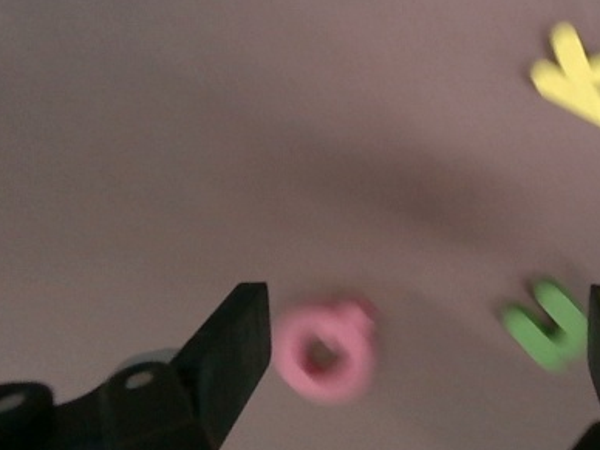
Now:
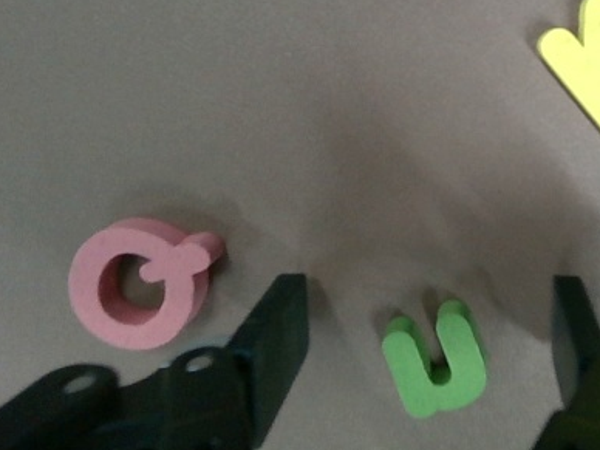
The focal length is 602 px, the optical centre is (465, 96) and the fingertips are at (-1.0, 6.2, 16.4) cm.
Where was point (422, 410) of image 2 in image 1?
[554, 363]
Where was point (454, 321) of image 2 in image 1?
[550, 294]
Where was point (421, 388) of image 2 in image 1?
[546, 349]
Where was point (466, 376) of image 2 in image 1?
[577, 332]
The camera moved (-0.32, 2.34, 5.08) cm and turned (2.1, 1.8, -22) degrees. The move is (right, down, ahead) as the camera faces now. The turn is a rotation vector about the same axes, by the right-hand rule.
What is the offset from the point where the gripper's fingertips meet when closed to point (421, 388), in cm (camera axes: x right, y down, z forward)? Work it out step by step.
In image 1: (546, 349)
Lens distortion: small
Corrected for the turn = (546, 349) rotated by (-2.1, -1.8, 22) degrees = (422, 383)
Parallax in y = 383 - 388 = -5 px, too small to triangulate
Depth by eye ≈ 14.9 cm
Right of the camera = (x - centre x) × depth / focal length = (421 - 465) × 14.9 / 602 = -1.1 cm
Down from the camera = (y - centre y) × depth / focal length = (388 - 96) × 14.9 / 602 = 7.2 cm
From the fingertips = (right, down, depth) - fingertips = (-1.1, 7.2, 14.9) - (-1.0, 6.2, 16.4) = (-0.1, 1.0, -1.5) cm
If I closed now, would that point be between the fingertips? yes
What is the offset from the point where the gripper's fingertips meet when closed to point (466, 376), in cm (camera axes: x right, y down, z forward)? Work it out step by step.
In image 1: (577, 332)
Lens distortion: small
Corrected for the turn = (577, 332) rotated by (-2.1, -1.8, 22) degrees = (458, 378)
Parallax in x = 458 - 466 = -8 px, too small to triangulate
Depth by eye ≈ 14.8 cm
Right of the camera = (x - centre x) × depth / focal length = (466 - 465) × 14.8 / 602 = 0.0 cm
Down from the camera = (y - centre y) × depth / focal length = (376 - 96) × 14.8 / 602 = 6.9 cm
From the fingertips = (right, down, depth) - fingertips = (0.0, 6.9, 14.8) - (-1.0, 6.2, 16.4) = (1.0, 0.7, -1.6) cm
If I closed now, would that point be between the fingertips? yes
